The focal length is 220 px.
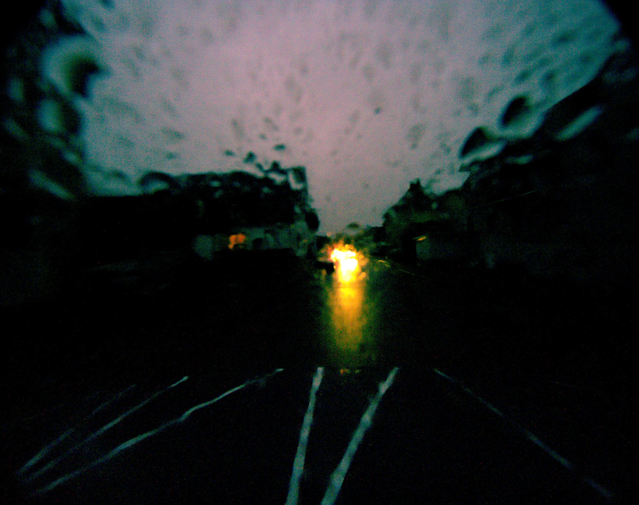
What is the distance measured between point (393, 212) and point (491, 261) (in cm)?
2387

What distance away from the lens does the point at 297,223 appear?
2088 cm

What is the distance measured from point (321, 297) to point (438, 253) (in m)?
10.5

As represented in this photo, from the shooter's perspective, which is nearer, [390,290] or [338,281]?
[390,290]

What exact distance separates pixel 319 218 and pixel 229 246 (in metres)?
29.2

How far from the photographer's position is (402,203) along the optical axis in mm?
34801

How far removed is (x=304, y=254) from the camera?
24.5 meters

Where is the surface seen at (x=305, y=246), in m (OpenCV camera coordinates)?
(-1.78, -0.94, 25.48)

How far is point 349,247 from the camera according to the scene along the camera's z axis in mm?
77039

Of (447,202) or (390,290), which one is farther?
(447,202)

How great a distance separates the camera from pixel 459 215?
1760 cm

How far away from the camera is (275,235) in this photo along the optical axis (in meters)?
17.5

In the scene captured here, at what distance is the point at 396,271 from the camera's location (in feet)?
59.6

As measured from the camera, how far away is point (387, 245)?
4319 cm

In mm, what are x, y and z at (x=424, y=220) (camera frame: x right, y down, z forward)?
(15819, -5191, 34082)

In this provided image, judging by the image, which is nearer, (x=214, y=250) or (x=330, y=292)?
(x=330, y=292)

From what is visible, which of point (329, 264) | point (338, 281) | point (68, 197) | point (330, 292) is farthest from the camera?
point (329, 264)

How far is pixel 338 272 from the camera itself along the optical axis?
18165mm

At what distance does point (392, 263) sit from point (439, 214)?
587 inches

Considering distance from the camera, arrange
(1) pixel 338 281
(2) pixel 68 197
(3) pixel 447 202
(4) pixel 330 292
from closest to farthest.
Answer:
(2) pixel 68 197
(4) pixel 330 292
(1) pixel 338 281
(3) pixel 447 202

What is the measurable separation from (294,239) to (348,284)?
29.2 ft

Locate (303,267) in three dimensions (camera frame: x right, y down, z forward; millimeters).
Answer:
(-1705, 1238, 22386)

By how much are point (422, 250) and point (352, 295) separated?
10693 mm
